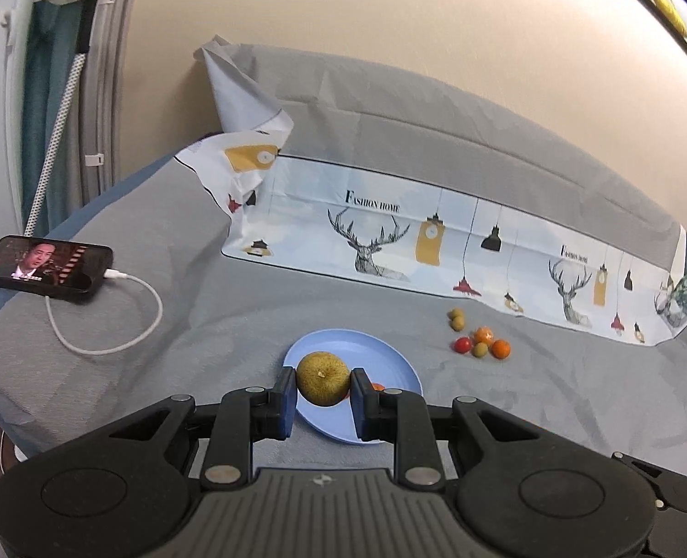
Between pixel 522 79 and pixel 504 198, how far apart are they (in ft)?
1.233

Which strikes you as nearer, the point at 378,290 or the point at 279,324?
the point at 279,324

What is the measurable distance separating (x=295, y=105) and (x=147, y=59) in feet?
1.727

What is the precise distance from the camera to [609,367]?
64.5 cm

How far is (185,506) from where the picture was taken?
0.045m

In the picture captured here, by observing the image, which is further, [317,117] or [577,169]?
[577,169]

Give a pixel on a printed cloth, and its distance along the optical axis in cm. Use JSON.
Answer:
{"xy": [426, 243], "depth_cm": 78.7}

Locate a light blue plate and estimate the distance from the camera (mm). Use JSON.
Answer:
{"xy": [358, 347], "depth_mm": 508}

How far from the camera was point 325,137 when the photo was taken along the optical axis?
2.255ft

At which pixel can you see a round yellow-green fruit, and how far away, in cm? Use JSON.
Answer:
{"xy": [321, 374], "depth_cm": 13.2}

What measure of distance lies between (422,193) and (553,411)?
1.755 ft

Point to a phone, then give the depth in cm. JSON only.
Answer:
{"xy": [42, 264], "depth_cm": 23.3}

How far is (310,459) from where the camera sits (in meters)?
0.344

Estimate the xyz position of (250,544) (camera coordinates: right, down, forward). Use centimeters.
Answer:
(-1.4, 4.1, 3.9)

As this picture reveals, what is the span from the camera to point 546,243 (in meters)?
0.792

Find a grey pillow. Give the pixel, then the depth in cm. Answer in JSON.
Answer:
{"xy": [426, 124], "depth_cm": 69.0}

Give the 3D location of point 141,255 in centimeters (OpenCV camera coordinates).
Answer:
(-22.8, -2.8, 33.6)

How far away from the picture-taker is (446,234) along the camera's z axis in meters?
0.781

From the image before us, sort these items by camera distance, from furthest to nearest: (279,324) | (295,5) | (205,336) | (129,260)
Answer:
1. (295,5)
2. (279,324)
3. (205,336)
4. (129,260)

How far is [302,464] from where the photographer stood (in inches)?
13.24

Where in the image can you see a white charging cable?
(120,347)

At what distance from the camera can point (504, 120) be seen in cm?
69.3

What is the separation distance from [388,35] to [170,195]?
0.670 metres
